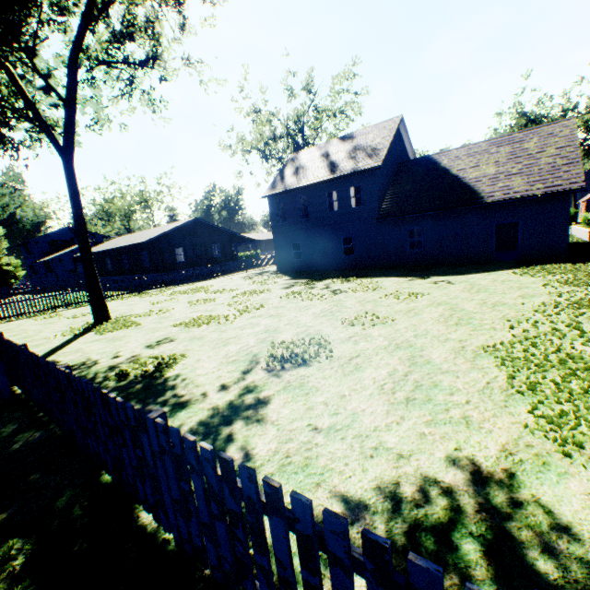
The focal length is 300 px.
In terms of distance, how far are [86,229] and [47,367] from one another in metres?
10.8

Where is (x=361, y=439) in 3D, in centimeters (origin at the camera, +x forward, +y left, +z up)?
(374, -85, -183)

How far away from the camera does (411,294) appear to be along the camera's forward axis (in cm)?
1153

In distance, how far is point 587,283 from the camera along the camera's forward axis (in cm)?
980

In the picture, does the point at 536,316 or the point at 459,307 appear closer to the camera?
the point at 536,316

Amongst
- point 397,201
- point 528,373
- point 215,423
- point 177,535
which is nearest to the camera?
point 177,535

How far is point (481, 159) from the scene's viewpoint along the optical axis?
63.7 feet

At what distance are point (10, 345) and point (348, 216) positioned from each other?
66.6ft

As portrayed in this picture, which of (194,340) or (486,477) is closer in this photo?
(486,477)

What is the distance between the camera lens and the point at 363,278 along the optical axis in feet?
56.0

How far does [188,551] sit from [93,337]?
1070cm

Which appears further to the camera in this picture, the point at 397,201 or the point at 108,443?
the point at 397,201

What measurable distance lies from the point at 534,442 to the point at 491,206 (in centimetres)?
1739

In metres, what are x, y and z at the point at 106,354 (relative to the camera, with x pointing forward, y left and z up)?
(8.67, 5.54, -1.75)

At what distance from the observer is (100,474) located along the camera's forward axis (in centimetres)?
369

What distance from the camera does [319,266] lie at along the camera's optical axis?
2488 centimetres

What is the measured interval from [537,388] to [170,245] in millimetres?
33083

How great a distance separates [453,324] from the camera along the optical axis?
24.6 feet

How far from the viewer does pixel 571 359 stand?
16.5 ft

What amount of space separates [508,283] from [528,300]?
112 inches

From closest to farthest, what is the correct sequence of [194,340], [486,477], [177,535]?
[177,535] < [486,477] < [194,340]

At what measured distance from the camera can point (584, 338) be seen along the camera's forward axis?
5.67 meters

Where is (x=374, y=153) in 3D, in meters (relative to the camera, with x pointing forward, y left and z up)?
(21.33, -5.77, 10.23)
